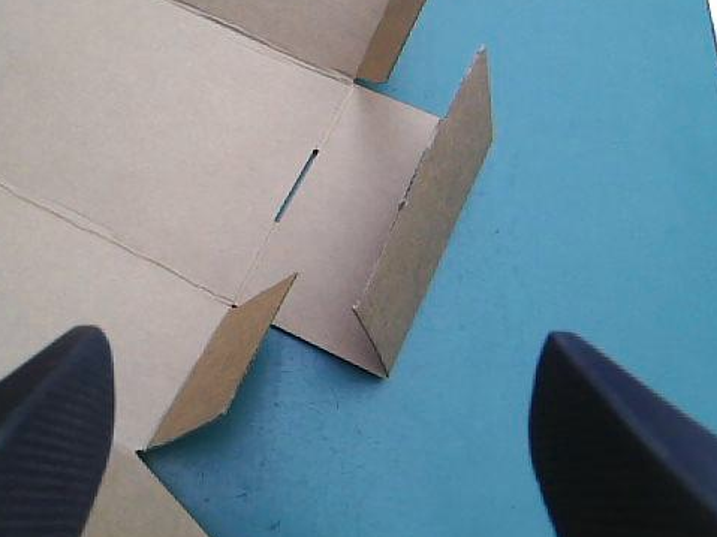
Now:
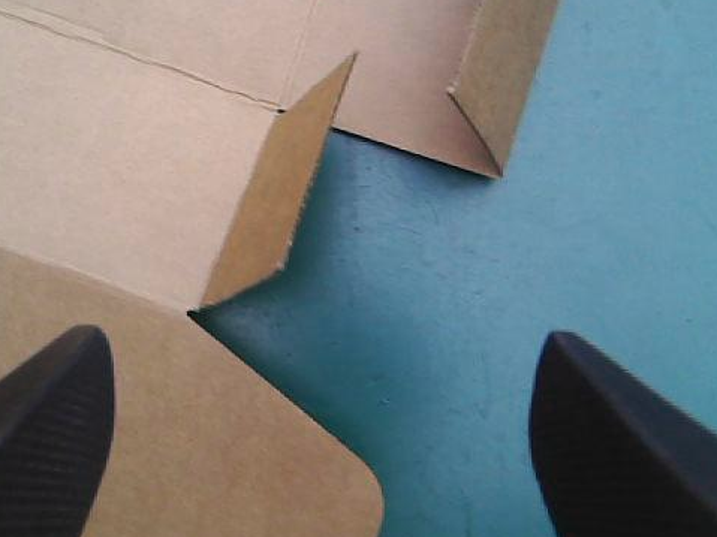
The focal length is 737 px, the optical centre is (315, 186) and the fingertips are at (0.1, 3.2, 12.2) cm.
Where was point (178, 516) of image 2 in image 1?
out of view
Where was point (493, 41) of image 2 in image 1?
[386, 279]
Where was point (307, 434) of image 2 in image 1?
out of view
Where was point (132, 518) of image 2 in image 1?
out of view
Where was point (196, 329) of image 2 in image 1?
[141, 466]
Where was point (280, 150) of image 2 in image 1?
[230, 334]
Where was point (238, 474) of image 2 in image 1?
out of view
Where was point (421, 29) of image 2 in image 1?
[343, 262]
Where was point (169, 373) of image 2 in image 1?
[113, 500]
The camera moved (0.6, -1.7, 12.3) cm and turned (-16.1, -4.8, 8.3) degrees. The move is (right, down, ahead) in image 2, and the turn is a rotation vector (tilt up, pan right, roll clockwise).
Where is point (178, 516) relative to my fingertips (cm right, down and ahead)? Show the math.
Match in image 1: out of view, so can't triangulate
Depth by eye ≈ 29.7 cm
Right of the camera = (x - centre x) * depth / focal length = (178 - 315) * 29.7 / 737 = -5.5 cm
Down from the camera = (y - centre y) * depth / focal length = (516 - 186) * 29.7 / 737 = 13.3 cm
Offset = (right, down, depth) - fingertips = (-5.5, 13.3, 29.7) - (0.1, 3.2, 12.2) = (-5.6, 10.1, 17.5) cm
Between the fingers? no
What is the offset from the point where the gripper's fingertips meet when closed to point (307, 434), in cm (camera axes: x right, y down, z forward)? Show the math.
Match in image 1: out of view, so can't triangulate
Depth by eye ≈ 29.8 cm
Right of the camera = (x - centre x) * depth / focal length = (307 - 315) * 29.8 / 737 = -0.3 cm
Down from the camera = (y - centre y) * depth / focal length = (434 - 186) * 29.8 / 737 = 10.0 cm
Offset = (right, down, depth) - fingertips = (-0.3, 10.0, 29.8) - (0.1, 3.2, 12.2) = (-0.4, 6.8, 17.6) cm
Between the fingers? no
